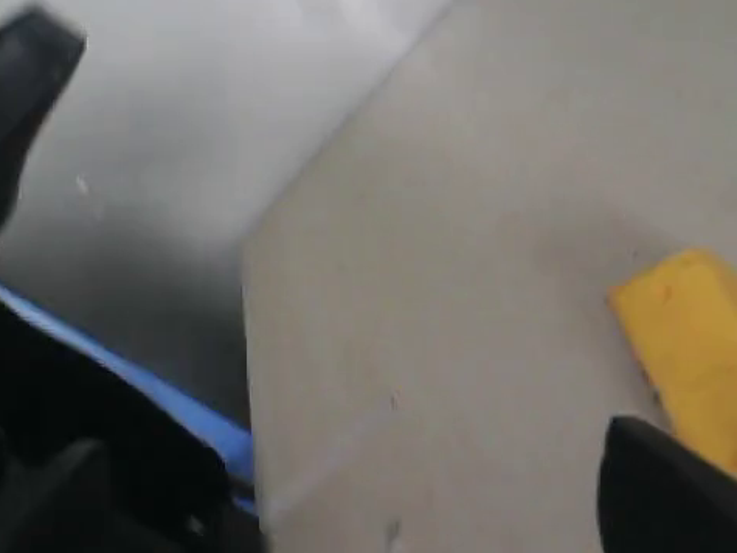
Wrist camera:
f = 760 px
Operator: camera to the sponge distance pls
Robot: approx. 21.6 cm
